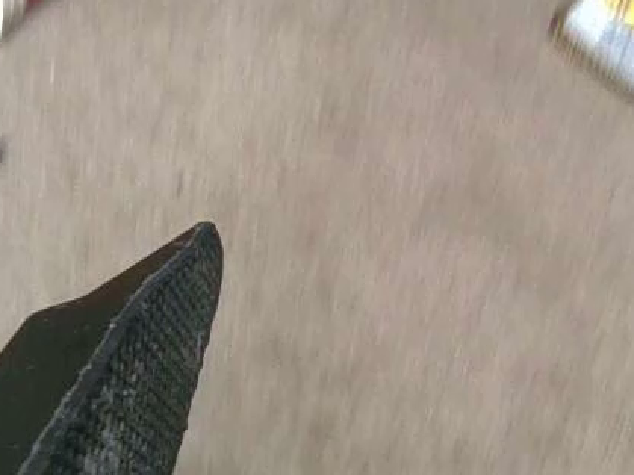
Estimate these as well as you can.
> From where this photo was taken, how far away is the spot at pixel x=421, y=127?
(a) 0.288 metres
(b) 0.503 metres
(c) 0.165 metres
(b) 0.503 metres
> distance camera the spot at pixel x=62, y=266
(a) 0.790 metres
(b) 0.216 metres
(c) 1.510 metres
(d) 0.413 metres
(d) 0.413 metres
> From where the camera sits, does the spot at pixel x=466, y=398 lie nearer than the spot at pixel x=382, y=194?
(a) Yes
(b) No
(a) Yes
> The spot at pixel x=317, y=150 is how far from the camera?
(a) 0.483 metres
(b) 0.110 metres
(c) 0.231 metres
(a) 0.483 metres
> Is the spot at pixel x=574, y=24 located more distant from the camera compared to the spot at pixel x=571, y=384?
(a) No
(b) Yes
(b) Yes
